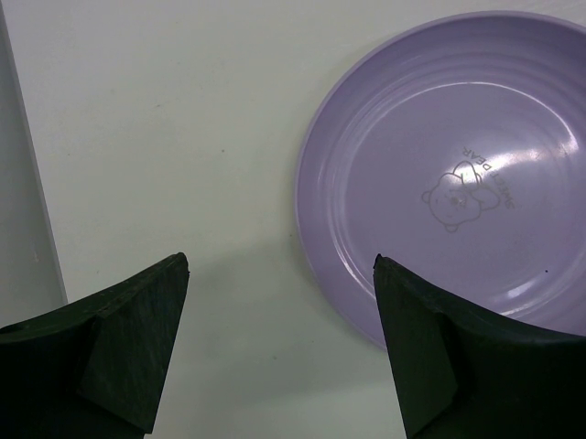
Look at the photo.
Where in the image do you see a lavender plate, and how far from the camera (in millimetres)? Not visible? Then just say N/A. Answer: (x=449, y=174), 214 millimeters
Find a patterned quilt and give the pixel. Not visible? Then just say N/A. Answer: N/A
